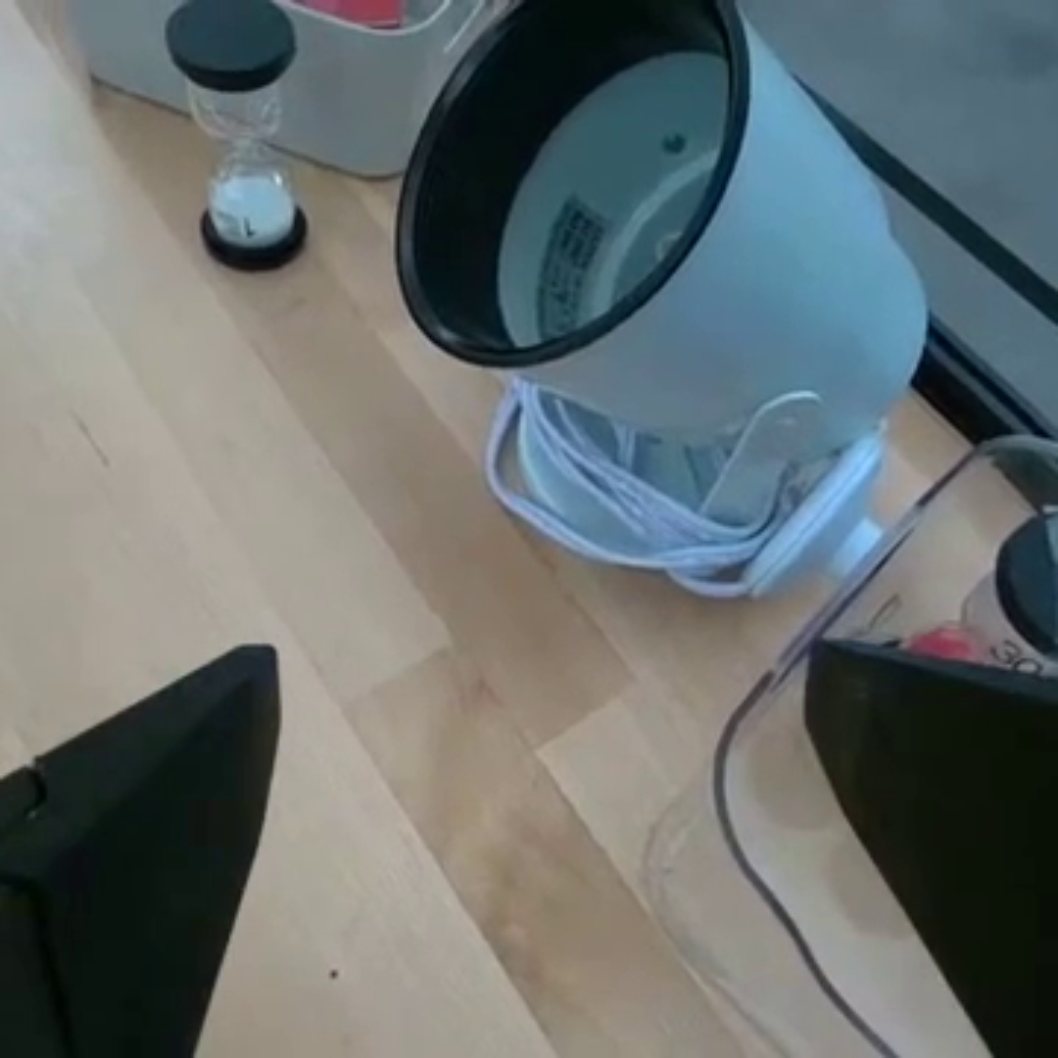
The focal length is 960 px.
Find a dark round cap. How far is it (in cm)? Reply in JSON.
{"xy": [251, 60], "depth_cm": 33.8}
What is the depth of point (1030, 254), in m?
1.770
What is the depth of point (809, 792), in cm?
32.9
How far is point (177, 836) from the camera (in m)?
0.080
